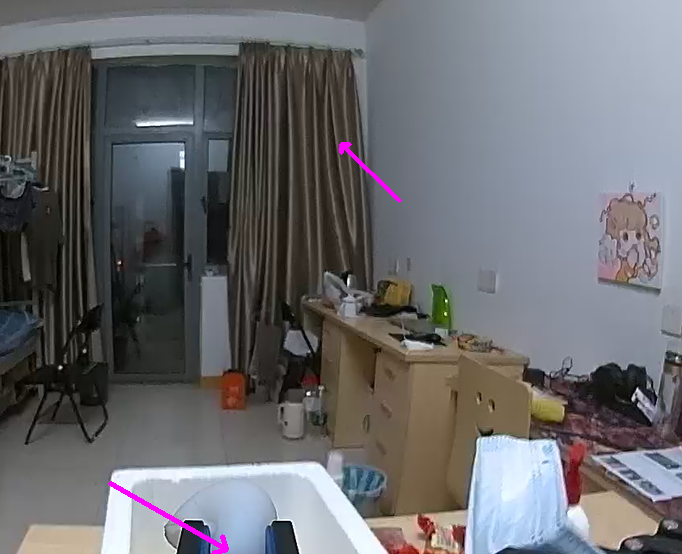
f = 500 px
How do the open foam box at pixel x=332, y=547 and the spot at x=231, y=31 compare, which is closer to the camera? Pretty sure it's the open foam box at pixel x=332, y=547.
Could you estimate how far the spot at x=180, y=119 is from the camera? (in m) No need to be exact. Depth: 3.7 m.
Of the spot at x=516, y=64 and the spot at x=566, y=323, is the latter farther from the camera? no
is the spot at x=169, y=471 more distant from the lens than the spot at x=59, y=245 no
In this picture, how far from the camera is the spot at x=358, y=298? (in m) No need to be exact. 2.9 m or so.
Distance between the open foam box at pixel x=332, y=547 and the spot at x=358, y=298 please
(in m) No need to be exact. Looks like 2.6 m.
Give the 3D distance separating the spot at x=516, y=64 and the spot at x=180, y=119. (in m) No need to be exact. Approximately 2.6 m.
